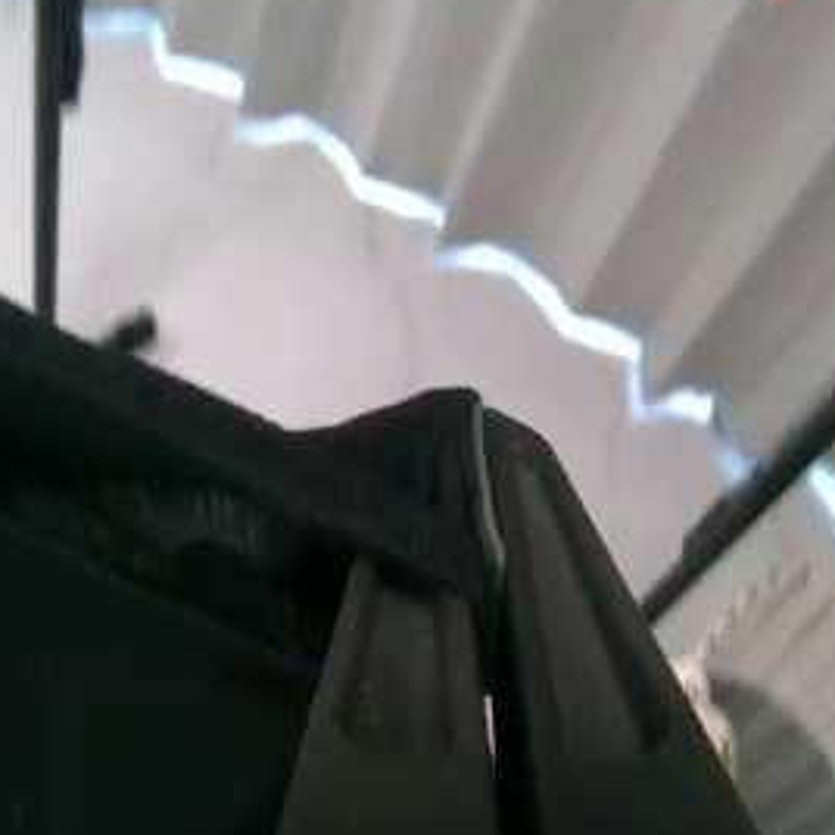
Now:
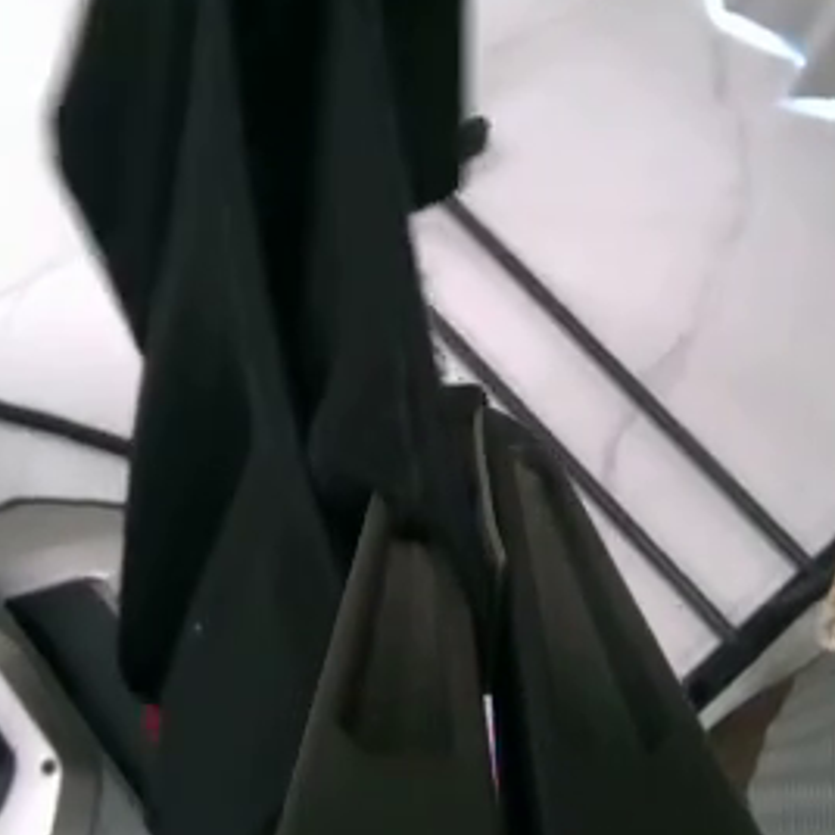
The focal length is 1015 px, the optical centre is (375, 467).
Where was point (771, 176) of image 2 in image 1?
[433, 326]
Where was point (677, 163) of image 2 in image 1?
[345, 327]
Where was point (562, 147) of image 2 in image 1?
[232, 328]
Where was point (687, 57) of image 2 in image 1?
[338, 227]
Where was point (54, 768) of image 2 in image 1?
out of view
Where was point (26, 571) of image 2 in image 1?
out of view
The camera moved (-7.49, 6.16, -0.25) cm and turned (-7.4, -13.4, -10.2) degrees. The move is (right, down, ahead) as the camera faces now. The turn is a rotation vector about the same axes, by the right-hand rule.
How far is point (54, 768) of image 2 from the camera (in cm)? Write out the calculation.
Same point in image 1: out of view, so can't triangulate
Depth by eye: about 50.4 cm
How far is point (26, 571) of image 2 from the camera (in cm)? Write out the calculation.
Same point in image 1: out of view, so can't triangulate
Depth by eye: about 78.1 cm
